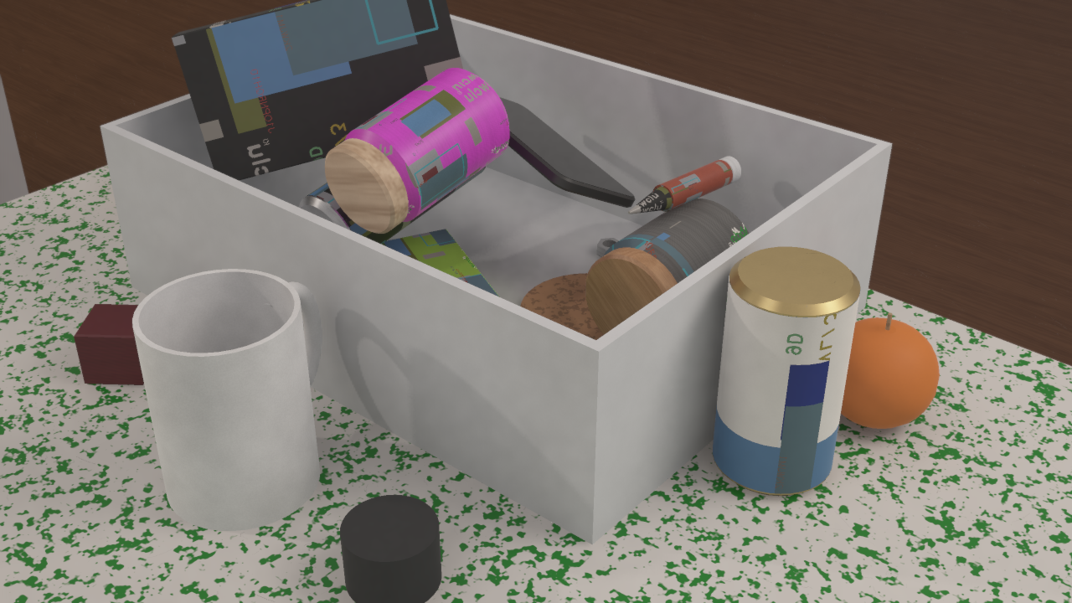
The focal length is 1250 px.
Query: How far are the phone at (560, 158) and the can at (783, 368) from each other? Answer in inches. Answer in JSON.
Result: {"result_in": 9.9}
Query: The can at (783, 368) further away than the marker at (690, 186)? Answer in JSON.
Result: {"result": false}
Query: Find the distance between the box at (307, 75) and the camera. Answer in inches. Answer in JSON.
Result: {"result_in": 31.2}
